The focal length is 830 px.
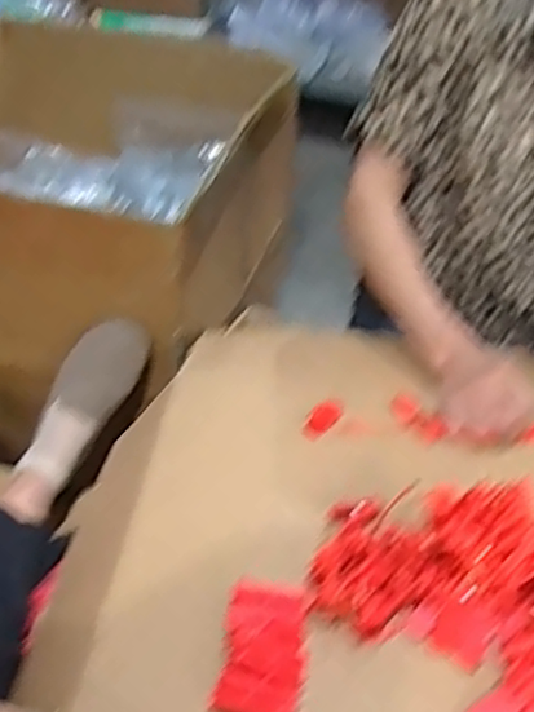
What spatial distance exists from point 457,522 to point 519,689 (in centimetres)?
13.5

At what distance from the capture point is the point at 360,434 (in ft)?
2.78

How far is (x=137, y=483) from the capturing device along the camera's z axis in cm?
78.8

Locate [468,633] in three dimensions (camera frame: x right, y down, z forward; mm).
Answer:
(159, 221, 659)

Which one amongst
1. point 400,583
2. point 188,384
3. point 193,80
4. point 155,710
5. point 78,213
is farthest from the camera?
point 193,80

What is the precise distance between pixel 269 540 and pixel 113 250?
17.41 inches

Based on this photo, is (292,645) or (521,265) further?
(521,265)

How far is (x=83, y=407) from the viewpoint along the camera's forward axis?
0.99 m

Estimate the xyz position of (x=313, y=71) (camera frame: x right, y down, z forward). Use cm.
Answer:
(11.9, -75.1, 225.1)

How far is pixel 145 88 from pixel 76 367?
76.1 centimetres

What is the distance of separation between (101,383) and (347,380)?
30.3 cm

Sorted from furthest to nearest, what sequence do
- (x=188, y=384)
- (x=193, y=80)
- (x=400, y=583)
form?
1. (x=193, y=80)
2. (x=188, y=384)
3. (x=400, y=583)

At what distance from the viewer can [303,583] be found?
68.9cm

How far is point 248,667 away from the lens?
0.60m

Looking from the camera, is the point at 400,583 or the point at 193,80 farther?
the point at 193,80

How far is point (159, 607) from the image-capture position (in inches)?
26.25

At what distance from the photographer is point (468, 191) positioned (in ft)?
3.02

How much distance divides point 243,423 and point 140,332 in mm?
262

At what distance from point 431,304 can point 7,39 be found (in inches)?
35.44

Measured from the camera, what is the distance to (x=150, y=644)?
2.122 ft

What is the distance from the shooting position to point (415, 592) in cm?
67.3

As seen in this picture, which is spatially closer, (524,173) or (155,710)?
(155,710)

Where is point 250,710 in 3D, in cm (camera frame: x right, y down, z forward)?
(-1.2, 25.5, 58.3)
